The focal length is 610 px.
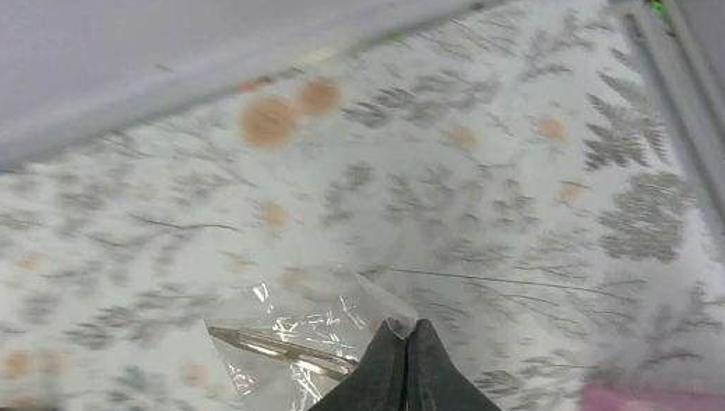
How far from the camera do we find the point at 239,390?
14.94 inches

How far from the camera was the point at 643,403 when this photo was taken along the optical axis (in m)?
0.281

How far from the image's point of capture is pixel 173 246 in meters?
0.419

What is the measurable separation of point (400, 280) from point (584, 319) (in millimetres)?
117

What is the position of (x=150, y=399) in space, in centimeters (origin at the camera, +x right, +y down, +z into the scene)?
(-13.6, 12.5, 39.0)

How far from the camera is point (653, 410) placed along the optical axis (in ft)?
0.903

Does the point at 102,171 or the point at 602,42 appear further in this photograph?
the point at 102,171

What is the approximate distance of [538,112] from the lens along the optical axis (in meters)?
0.402

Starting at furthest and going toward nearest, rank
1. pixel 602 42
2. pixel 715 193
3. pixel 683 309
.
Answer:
pixel 602 42
pixel 715 193
pixel 683 309

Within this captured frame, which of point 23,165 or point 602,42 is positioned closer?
point 602,42

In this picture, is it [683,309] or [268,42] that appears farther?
[268,42]

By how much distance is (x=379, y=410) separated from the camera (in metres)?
0.086

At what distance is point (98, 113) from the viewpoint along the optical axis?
1.500 feet

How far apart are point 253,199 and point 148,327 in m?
0.109

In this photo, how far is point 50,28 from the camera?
38.5 cm

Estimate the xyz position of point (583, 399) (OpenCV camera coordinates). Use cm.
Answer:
(13.1, 11.5, 34.1)

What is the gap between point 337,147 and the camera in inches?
16.53

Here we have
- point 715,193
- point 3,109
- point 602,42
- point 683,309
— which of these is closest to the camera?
point 683,309

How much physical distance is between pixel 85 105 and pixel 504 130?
11.72 inches

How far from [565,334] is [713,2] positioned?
0.242 metres

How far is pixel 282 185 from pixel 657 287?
0.824ft

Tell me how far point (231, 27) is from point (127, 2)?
0.069 meters

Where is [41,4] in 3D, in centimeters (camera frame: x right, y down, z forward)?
(-18.1, -11.3, 36.7)
